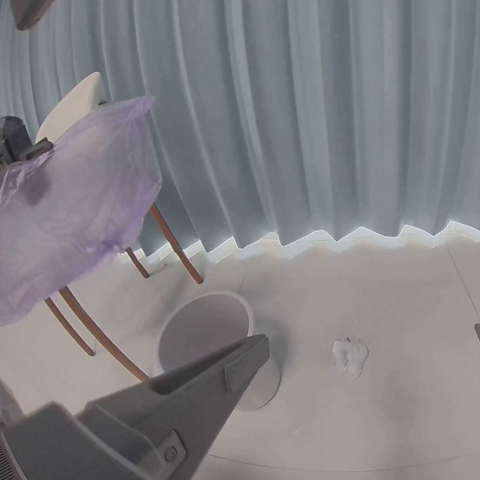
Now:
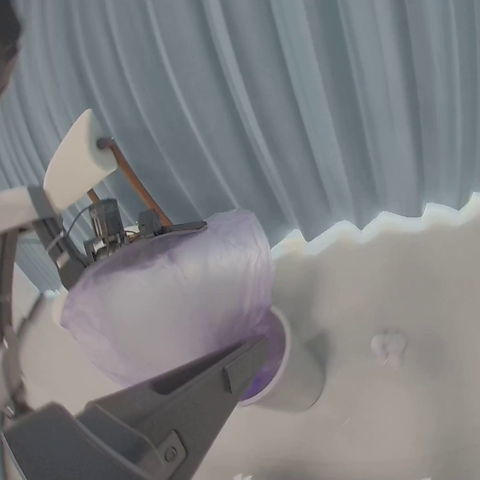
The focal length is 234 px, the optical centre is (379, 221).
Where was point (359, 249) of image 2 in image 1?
[333, 258]
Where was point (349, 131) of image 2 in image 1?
[340, 143]
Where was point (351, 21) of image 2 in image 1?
[359, 40]
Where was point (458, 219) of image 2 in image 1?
[433, 241]
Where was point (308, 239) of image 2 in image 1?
[284, 242]
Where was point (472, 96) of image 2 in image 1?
[460, 127]
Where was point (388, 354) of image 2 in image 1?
[348, 363]
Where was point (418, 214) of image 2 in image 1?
[394, 233]
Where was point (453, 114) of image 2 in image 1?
[440, 141]
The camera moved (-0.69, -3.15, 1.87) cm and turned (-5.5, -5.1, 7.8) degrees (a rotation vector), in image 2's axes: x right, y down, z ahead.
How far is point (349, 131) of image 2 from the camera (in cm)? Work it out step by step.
Match in image 1: (340, 143)
Lens distortion: small
Corrected for the turn = (340, 143) rotated by (5.5, 5.1, -7.8) degrees = (348, 123)
Shift in y = 123 - 131 = -8 px, too small to triangulate
Estimated depth: about 71.7 cm
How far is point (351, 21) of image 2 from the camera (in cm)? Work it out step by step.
Match in image 1: (359, 40)
Lens distortion: too large to triangulate
Estimated depth: about 53.4 cm
